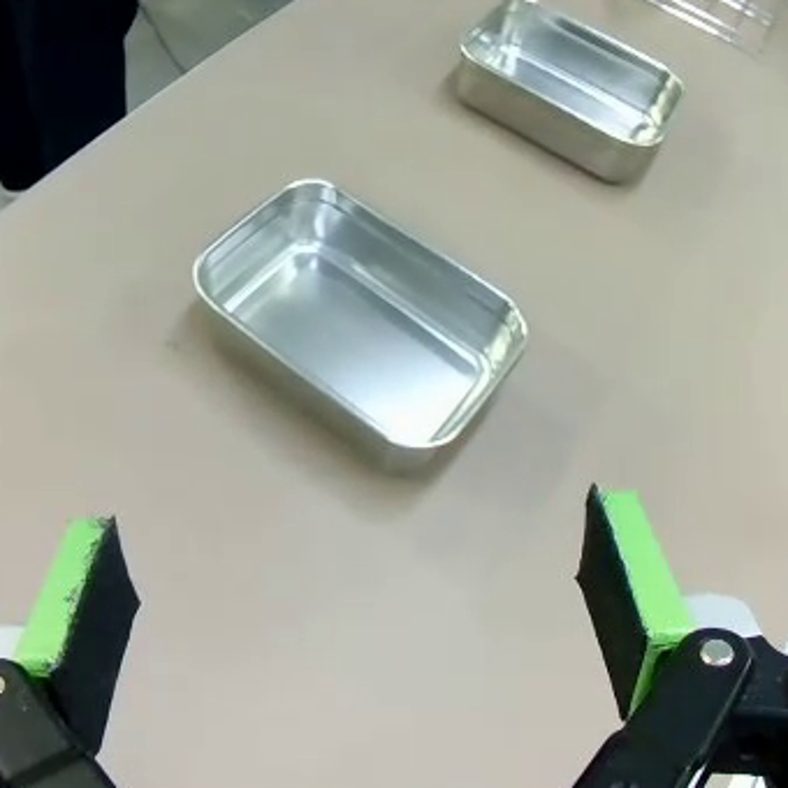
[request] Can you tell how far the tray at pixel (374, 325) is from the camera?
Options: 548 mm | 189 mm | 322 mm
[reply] 548 mm
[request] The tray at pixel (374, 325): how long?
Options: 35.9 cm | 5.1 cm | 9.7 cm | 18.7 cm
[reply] 18.7 cm
